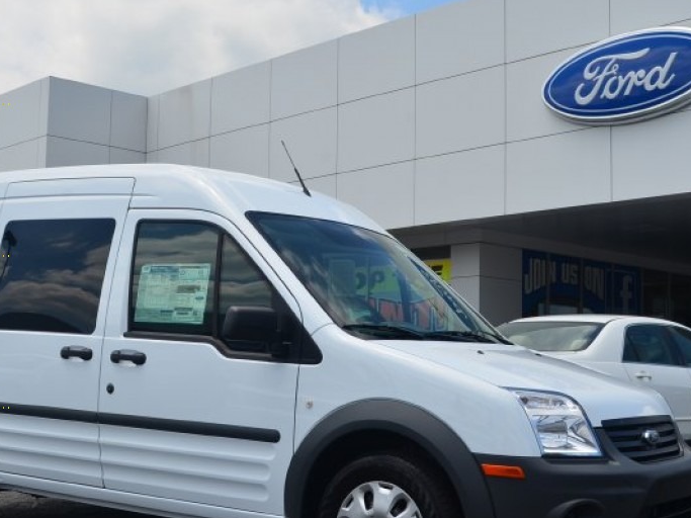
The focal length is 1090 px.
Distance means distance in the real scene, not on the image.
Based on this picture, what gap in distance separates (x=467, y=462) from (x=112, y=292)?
7.63 ft

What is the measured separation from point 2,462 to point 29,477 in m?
0.24

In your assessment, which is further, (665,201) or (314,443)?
(665,201)

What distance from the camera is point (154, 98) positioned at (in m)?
26.6

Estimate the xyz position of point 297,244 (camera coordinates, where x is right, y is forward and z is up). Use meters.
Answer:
(-0.25, 5.66, 0.08)

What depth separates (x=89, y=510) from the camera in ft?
25.0

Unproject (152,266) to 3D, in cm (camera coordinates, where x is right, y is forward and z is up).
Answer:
(-104, 584, -4)

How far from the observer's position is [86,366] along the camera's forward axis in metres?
5.90

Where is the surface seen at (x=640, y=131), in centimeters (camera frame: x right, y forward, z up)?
(452, 1683, 195)

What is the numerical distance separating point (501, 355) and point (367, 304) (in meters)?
0.71

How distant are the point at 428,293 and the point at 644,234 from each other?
1611cm

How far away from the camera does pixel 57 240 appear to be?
6322mm

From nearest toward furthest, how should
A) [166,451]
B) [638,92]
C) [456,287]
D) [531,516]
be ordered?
[531,516] < [166,451] < [638,92] < [456,287]

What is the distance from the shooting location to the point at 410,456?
15.8ft

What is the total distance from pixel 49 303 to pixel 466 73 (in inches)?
550

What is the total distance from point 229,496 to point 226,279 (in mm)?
1089

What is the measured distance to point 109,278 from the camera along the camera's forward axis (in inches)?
235

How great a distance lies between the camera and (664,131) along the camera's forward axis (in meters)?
16.5

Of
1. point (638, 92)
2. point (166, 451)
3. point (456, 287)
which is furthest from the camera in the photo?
point (456, 287)

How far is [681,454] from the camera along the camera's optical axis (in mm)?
5189

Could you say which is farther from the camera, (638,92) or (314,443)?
(638,92)

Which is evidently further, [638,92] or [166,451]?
[638,92]

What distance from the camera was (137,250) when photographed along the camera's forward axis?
19.4 ft
